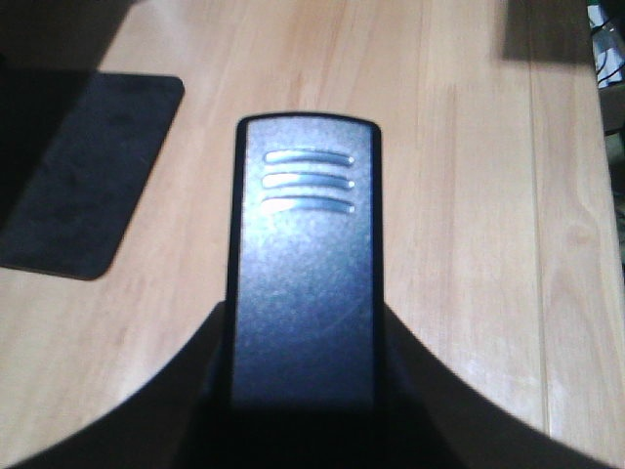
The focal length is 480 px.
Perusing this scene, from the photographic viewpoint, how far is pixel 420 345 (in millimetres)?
91

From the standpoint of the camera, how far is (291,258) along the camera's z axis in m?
0.089

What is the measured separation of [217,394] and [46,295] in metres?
0.288

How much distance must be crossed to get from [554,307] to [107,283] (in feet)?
0.871

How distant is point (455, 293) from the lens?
0.267 meters

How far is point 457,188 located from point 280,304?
235 millimetres

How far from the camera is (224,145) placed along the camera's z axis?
0.347 metres

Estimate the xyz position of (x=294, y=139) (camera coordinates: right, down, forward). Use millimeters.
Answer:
(-1, -15, 98)

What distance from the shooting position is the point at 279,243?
90 mm

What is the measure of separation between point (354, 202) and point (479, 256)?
204 mm

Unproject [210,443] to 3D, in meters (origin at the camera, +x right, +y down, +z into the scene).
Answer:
(-0.011, 0.029, 0.063)

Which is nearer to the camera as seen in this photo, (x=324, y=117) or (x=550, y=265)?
(x=324, y=117)

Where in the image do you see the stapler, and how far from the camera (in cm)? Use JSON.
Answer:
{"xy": [306, 244], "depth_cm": 9.0}

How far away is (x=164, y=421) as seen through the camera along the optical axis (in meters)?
0.065

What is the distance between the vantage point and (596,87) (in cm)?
31.6

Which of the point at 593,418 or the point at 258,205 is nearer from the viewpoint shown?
the point at 258,205

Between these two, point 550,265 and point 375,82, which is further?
point 375,82

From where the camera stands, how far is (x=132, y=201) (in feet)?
1.116
